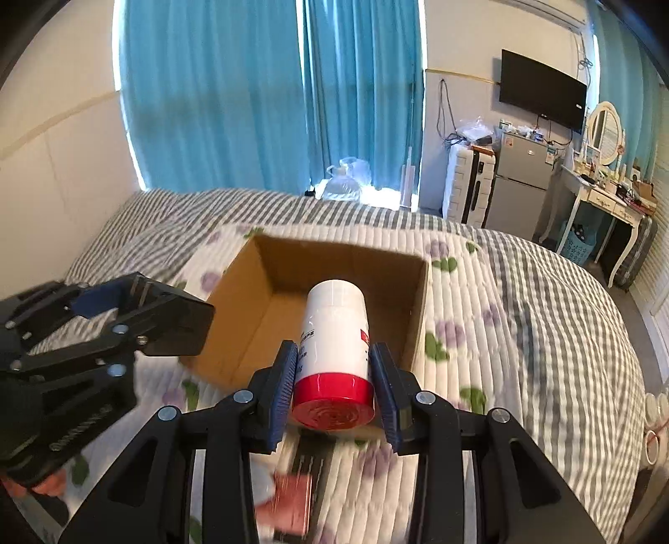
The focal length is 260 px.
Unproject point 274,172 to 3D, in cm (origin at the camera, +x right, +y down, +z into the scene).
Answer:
(-40.6, -74.5, 163.3)

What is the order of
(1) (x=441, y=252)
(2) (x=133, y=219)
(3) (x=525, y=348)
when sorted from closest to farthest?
1. (3) (x=525, y=348)
2. (1) (x=441, y=252)
3. (2) (x=133, y=219)

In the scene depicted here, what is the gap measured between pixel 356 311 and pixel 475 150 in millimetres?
1616

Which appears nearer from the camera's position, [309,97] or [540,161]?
[540,161]

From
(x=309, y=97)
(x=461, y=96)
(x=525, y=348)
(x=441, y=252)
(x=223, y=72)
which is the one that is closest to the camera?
(x=525, y=348)

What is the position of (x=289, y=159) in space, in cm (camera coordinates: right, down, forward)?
(-33.3, -91.0, 176.6)

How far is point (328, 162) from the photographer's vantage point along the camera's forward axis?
2124 millimetres

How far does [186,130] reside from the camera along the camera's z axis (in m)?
0.92

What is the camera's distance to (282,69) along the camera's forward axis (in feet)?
4.31

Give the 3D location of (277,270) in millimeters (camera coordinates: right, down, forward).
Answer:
(-79, -14, 352)

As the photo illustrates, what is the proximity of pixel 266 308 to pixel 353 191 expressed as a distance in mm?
1319

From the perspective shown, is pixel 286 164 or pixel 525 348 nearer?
pixel 525 348

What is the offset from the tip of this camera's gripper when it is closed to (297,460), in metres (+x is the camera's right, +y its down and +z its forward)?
(-0.041, 0.163, 0.106)

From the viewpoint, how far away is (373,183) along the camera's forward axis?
211.3cm

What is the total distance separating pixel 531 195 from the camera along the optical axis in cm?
125.4

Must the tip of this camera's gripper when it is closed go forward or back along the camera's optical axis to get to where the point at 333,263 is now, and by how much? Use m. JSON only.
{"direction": "forward", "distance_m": 0.182}

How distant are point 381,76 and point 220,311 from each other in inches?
81.33

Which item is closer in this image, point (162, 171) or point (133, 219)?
point (133, 219)

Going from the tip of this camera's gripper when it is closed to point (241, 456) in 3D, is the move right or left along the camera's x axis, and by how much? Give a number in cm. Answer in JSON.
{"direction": "left", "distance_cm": 2.4}

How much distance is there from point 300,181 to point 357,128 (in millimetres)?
659

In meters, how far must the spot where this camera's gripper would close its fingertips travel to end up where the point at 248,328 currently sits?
0.24

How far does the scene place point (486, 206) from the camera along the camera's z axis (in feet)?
4.70

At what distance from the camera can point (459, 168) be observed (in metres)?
1.35

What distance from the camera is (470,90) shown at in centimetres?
126.2

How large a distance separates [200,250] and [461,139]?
1744 mm

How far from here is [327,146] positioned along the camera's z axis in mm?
2021

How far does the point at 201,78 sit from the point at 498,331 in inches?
57.80
